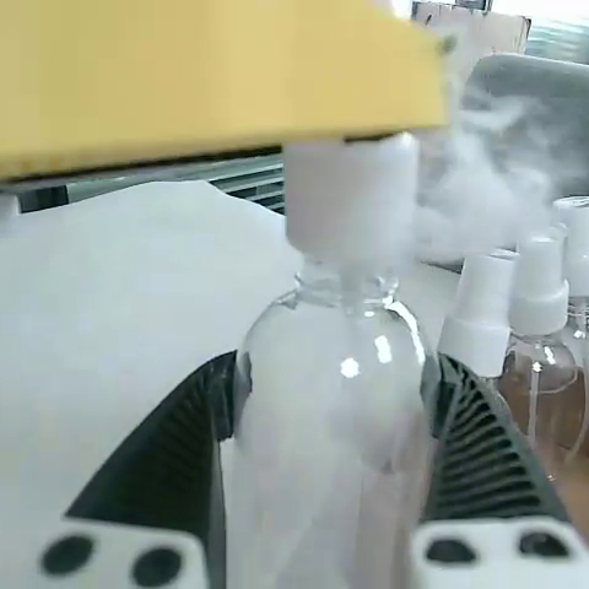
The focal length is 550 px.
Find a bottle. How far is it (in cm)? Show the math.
Location: (338, 368)
Endpoints: (237, 357), (438, 366)
Span in the image = sqrt((438 - 237)^2 + (366 - 357)^2) = 201 px
Actual span ≈ 4.6 cm
Distance = focal length * actual span / span in the image = 550 * 4.6 / 201 = 12.6 cm
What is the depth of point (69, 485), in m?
0.270
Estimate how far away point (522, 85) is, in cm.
49.1
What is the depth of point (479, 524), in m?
0.079
